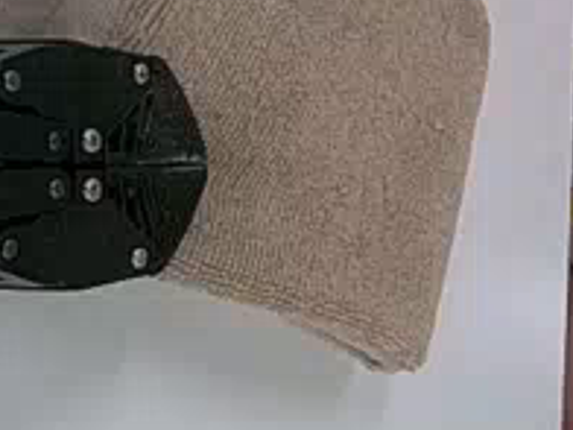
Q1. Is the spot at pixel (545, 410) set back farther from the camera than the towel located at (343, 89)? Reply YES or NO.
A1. YES.

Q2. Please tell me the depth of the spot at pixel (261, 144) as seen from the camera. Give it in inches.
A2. 8.5 inches.

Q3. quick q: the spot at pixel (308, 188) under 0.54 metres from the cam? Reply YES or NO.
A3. YES.

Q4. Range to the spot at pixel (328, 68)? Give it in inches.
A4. 9.2 inches.

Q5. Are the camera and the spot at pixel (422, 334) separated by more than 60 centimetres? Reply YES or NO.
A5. NO.

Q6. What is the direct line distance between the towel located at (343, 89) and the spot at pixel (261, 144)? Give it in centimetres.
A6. 4.4 centimetres.

